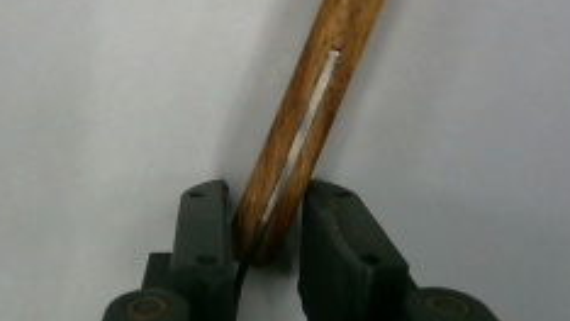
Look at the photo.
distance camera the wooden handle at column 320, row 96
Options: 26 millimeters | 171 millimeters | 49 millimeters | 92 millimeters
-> 92 millimeters
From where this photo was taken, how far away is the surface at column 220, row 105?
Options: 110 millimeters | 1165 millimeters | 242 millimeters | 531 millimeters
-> 110 millimeters
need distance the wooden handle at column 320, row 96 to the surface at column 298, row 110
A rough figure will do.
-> 4 millimeters
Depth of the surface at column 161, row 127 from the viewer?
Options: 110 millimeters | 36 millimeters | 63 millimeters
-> 110 millimeters
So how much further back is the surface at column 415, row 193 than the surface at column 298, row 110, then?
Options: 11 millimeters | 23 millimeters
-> 23 millimeters
